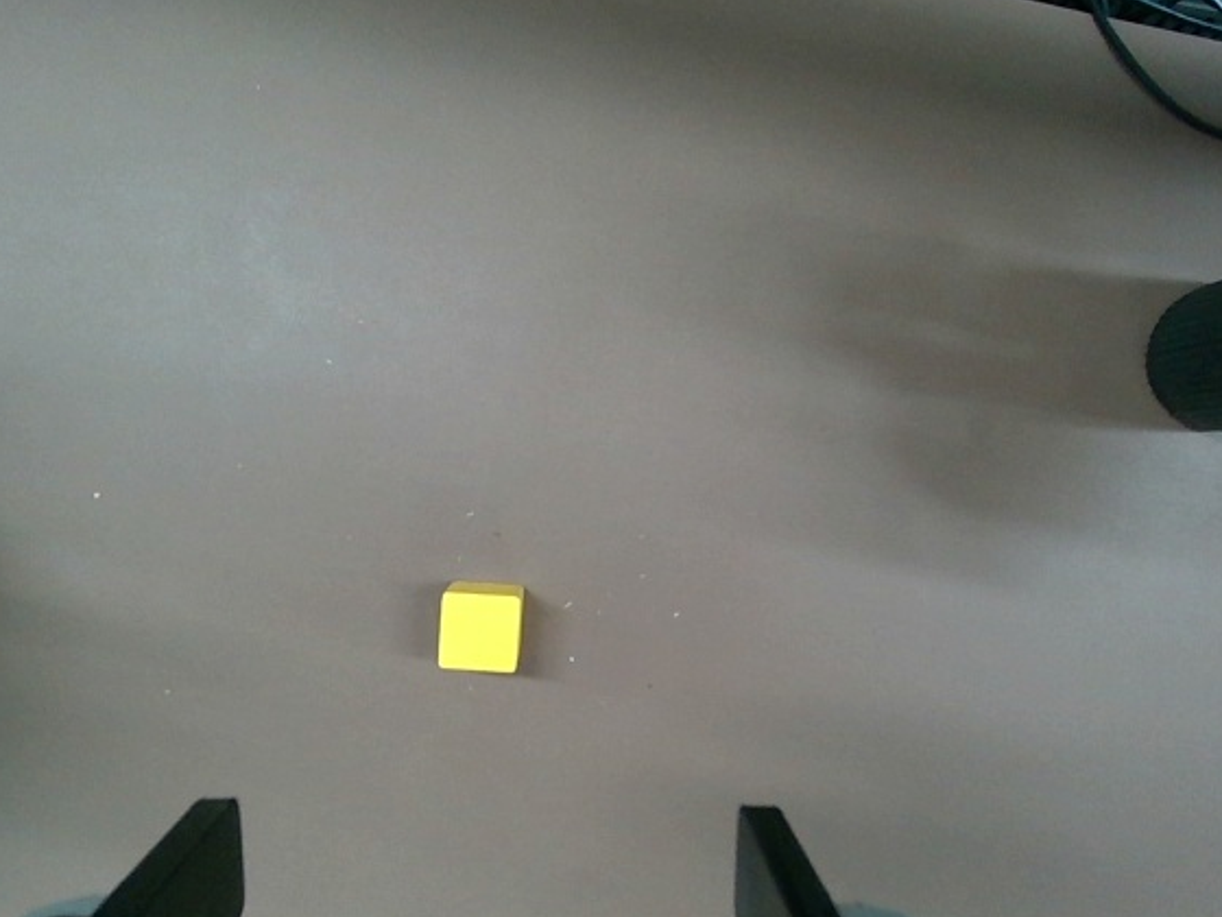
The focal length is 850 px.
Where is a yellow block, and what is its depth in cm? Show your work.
Location: (483, 614)
Endpoints: (478, 672), (484, 584)
Span in pixels = √((484 − 478)² + (672 − 584)²) = 88 px
Real span ≈ 5.5 cm
Distance = focal length × real span ÷ span in pixels = 850 × 5.5 ÷ 88 = 53.1 cm
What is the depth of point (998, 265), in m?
0.548
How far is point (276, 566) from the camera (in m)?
0.587
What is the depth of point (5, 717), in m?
0.604
